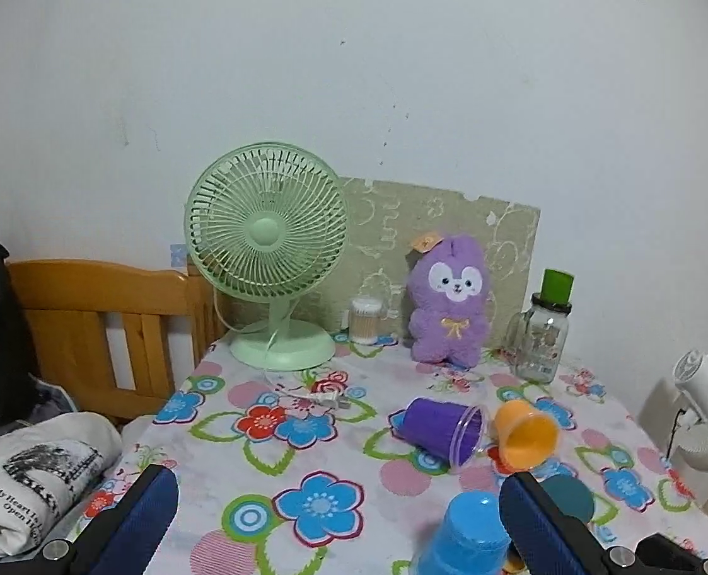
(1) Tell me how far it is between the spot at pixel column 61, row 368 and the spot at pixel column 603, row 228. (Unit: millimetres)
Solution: 1244 millimetres
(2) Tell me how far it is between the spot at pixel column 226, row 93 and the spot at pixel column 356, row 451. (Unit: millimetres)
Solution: 628 millimetres
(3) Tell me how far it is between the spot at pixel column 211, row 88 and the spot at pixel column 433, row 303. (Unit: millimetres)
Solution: 554 millimetres
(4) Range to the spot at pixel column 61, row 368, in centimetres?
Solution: Around 72.7 centimetres.
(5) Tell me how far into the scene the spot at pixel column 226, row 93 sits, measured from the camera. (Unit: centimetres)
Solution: 62.0 centimetres or so.
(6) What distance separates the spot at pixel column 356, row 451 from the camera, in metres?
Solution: Roughly 0.396 metres from the viewpoint.
